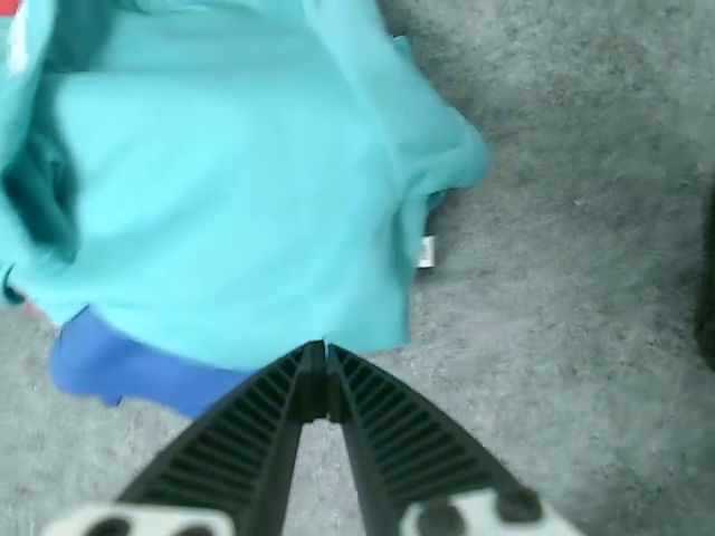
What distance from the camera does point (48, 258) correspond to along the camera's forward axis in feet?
0.650

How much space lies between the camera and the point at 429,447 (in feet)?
0.301

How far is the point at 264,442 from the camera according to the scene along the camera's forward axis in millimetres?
95

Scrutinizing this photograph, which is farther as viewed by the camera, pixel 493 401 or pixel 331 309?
pixel 493 401

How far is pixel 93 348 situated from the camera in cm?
23.4

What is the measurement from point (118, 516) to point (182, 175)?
5.23 inches

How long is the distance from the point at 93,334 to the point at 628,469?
267 millimetres

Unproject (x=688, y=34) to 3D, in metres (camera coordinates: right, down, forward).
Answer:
(0.157, -0.111, 0.237)

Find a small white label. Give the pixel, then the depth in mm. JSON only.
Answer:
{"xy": [425, 252], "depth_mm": 205}

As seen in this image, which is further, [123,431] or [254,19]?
[123,431]

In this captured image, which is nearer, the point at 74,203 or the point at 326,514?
the point at 74,203

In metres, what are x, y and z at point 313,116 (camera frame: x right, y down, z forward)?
(-0.015, -0.053, 0.176)

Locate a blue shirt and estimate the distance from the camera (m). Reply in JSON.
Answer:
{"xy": [124, 370], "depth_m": 0.238}

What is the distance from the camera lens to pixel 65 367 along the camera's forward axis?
0.809 feet

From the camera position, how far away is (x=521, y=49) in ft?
0.817

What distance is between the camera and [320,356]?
0.128 m

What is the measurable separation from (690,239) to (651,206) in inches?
0.95

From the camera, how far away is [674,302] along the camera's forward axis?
0.807 ft

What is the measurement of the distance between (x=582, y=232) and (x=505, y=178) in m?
0.046
